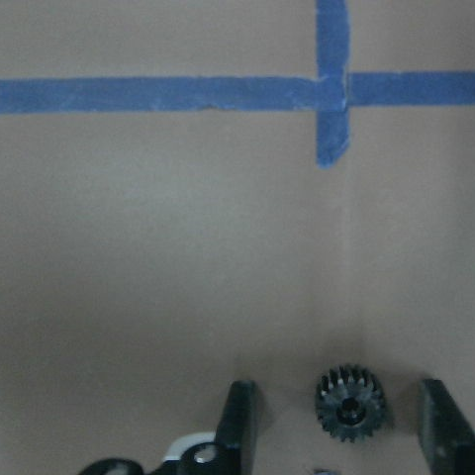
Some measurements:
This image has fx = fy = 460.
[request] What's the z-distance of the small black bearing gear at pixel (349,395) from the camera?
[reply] Maybe 5.6 inches.
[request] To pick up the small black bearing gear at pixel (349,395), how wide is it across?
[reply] Probably around 0.8 inches.
